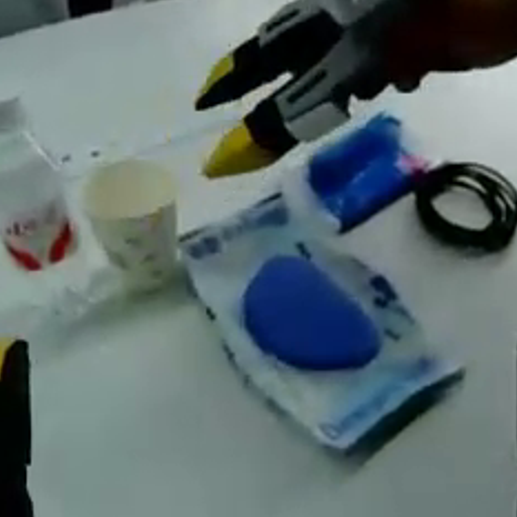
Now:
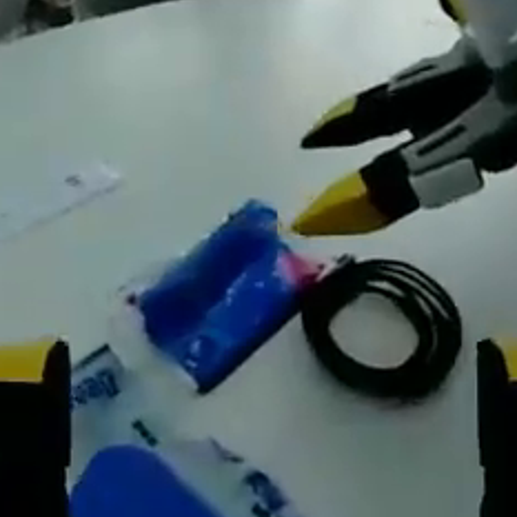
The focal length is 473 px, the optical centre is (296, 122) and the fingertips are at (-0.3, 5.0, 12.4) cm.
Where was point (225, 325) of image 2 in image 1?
[361, 191]
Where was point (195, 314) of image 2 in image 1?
[340, 182]
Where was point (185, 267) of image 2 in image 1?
[334, 151]
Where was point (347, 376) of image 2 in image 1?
[443, 232]
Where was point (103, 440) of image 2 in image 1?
[273, 252]
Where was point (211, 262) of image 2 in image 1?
[352, 151]
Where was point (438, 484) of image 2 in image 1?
[500, 305]
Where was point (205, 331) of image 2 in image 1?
[347, 193]
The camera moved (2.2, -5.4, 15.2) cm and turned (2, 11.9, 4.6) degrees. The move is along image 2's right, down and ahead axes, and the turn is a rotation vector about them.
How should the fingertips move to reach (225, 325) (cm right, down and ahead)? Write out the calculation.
Match in image 1: (361, 191)
Lens distortion: too large to triangulate
Depth by eye ≈ 28.4 cm
Right of the camera ≈ -4.6 cm
Down from the camera ≈ 13.1 cm
From the fingertips = (right, down, depth) − fingertips = (-4.6, 13.1, 28.4) − (-0.3, 5.0, 12.4) = (-4.3, 8.1, 16.0) cm
Would the fingertips close on that exact spot? no
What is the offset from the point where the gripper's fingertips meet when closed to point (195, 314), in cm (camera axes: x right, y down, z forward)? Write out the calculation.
Match in image 1: (340, 182)
Lens distortion: too large to triangulate
Depth by eye ≈ 28.4 cm
Right of the camera ≈ -6.5 cm
Down from the camera ≈ 12.4 cm
From the fingertips = (right, down, depth) − fingertips = (-6.5, 12.4, 28.4) − (-0.3, 5.0, 12.4) = (-6.2, 7.4, 16.0) cm
Would the fingertips close on that exact spot? no
